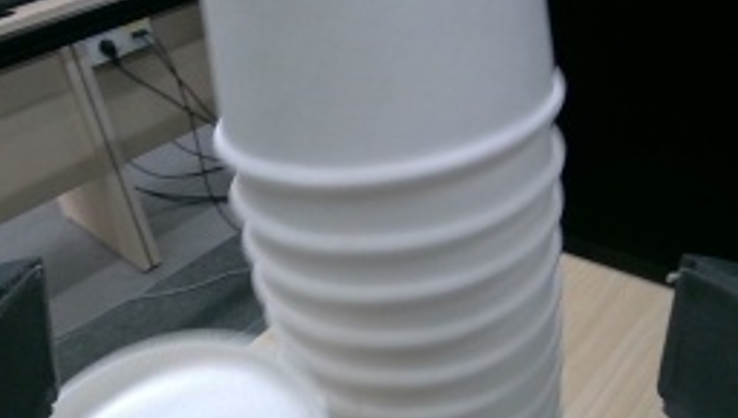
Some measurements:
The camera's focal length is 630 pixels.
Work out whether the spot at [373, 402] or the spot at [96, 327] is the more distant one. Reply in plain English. Of the spot at [373, 402] and the spot at [96, 327], the more distant from the viewpoint is the spot at [96, 327].
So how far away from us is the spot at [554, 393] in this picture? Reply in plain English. From the viewpoint of this photo, the spot at [554, 393] is 193 mm away.
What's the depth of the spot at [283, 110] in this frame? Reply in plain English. The range from the camera to the spot at [283, 110] is 134 mm.
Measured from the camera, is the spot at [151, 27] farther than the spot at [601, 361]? yes
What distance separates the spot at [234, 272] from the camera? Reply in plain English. The spot at [234, 272] sits 1682 mm from the camera.
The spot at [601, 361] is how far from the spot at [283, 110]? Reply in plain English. The distance from the spot at [283, 110] to the spot at [601, 361] is 374 mm.
